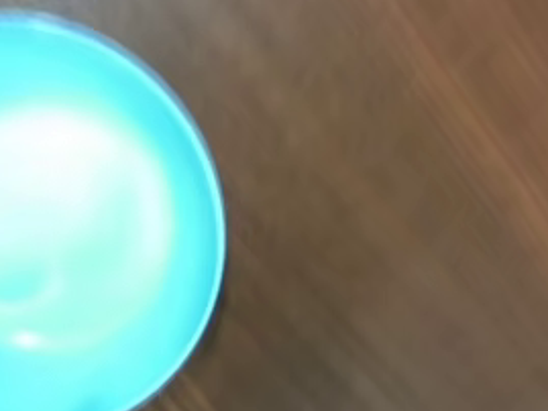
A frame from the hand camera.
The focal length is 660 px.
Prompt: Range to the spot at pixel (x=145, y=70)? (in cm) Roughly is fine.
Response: I'd say 23 cm.

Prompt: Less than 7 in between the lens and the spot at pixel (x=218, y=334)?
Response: No.

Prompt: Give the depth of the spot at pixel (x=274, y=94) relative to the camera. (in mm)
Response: Around 240 mm.

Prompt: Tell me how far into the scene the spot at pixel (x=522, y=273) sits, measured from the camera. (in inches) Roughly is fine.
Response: I'd estimate 10 in.

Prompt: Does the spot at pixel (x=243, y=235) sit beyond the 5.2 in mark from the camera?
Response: Yes.

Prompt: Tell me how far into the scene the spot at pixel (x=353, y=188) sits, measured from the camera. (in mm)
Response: It's roughly 248 mm from the lens.

